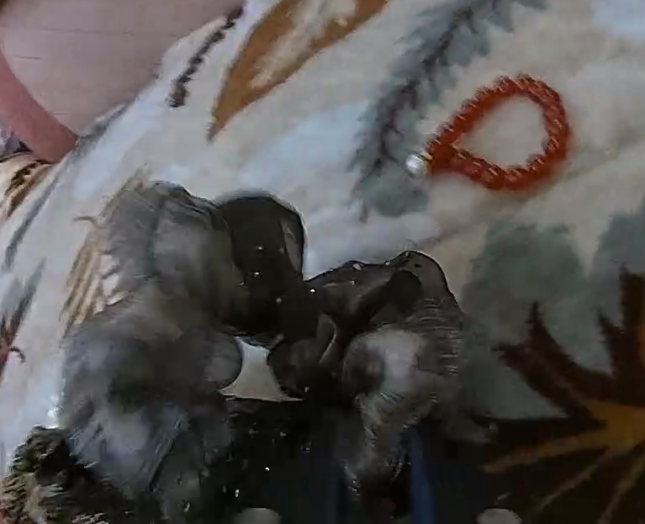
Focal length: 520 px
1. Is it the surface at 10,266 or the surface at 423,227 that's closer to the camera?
The surface at 423,227
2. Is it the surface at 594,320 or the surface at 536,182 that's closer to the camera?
The surface at 594,320
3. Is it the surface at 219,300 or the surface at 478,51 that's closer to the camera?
The surface at 219,300
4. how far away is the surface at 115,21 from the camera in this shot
42.8 centimeters
